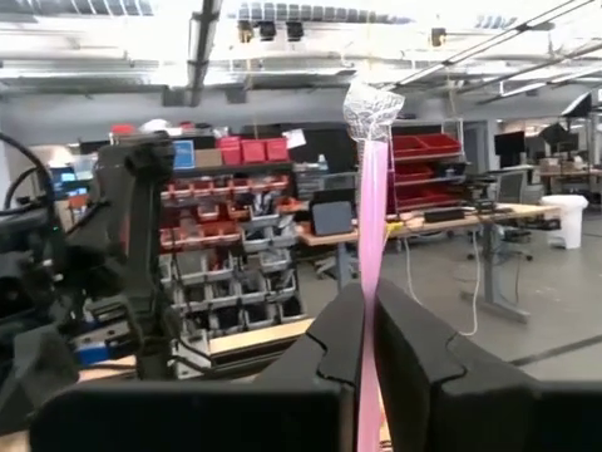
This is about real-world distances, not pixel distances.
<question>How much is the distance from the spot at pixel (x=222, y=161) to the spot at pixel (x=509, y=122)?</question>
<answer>Approximately 4.12 m.</answer>
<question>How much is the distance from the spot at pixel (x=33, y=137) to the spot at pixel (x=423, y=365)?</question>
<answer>Approximately 5.59 m.</answer>
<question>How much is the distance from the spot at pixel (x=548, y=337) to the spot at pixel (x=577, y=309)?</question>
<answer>Approximately 0.56 m.</answer>
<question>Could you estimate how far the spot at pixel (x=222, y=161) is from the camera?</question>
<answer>Its depth is about 2.14 m.</answer>
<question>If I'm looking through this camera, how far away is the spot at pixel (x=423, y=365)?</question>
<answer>0.06 m from the camera.</answer>
